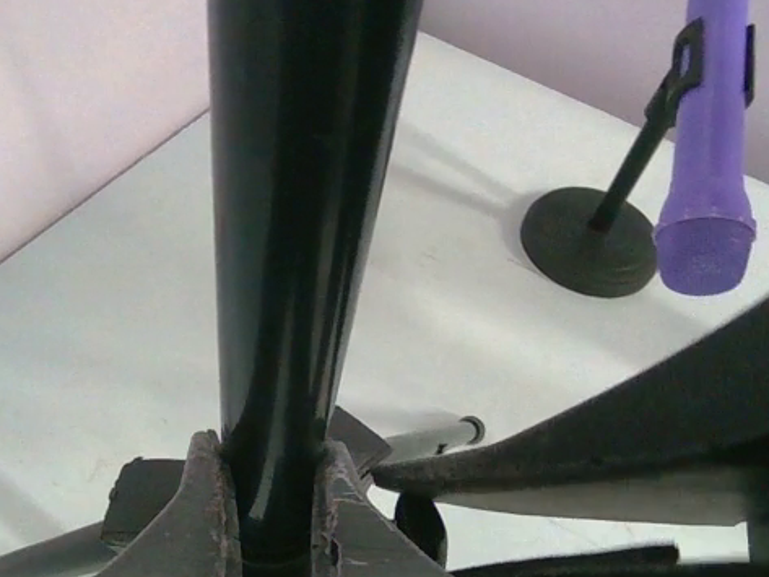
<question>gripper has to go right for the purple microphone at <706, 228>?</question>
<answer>Yes</answer>
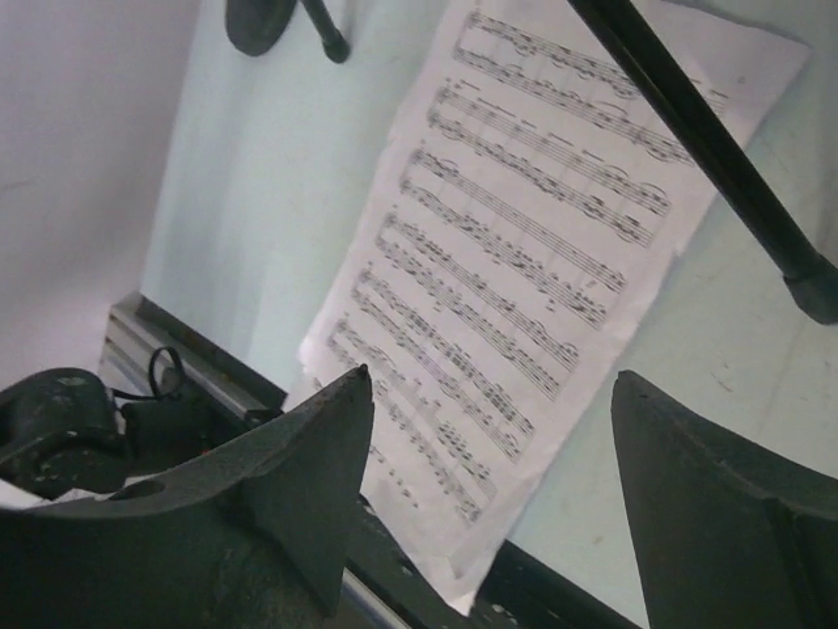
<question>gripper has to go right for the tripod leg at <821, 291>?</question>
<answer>Yes</answer>
